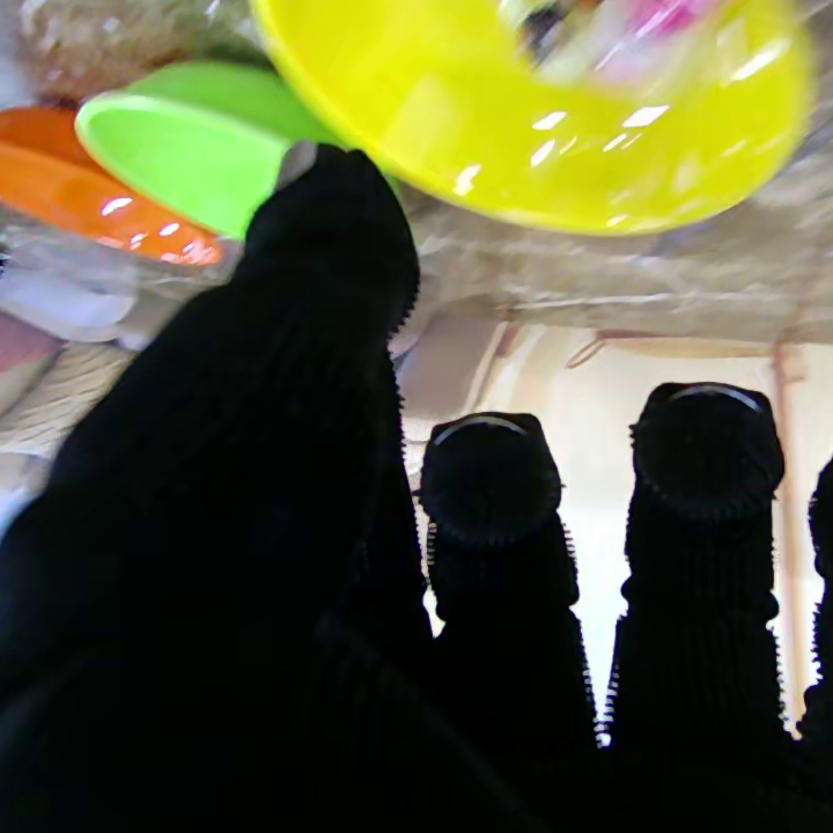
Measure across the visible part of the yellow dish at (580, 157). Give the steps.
True span ≈ 15.1 cm
Edge pixels: (321, 117), (808, 117)
Apparent span = 808 - 321 = 487 px
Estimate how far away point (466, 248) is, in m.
0.43
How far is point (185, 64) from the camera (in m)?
0.26
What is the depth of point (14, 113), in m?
0.33
